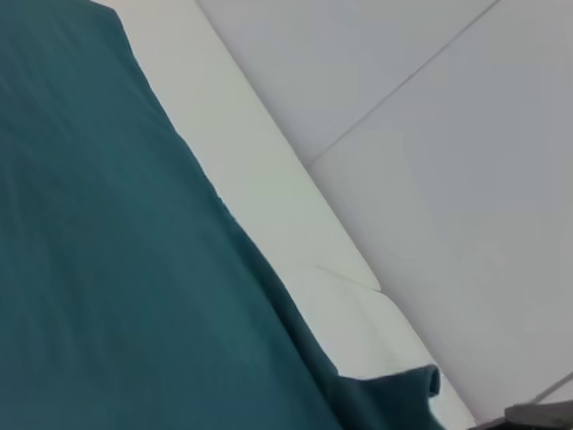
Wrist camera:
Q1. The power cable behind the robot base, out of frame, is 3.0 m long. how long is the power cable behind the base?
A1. 3.0 m

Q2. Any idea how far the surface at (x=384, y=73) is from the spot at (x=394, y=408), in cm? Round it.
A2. Estimated: 54 cm.

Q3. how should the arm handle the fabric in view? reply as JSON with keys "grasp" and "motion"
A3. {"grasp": "pinch a raised edge lightly", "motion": "move slowly so it doesn't bunch up or slide"}

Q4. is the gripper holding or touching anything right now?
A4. A dark tip at the bottom right is close to a raised bit of teal fabric, but I can't tell if it's actually gripping it.

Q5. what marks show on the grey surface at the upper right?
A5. thin straight dark lines, like seams

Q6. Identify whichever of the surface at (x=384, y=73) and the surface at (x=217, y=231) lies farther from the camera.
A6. The farther one is the surface at (x=384, y=73).

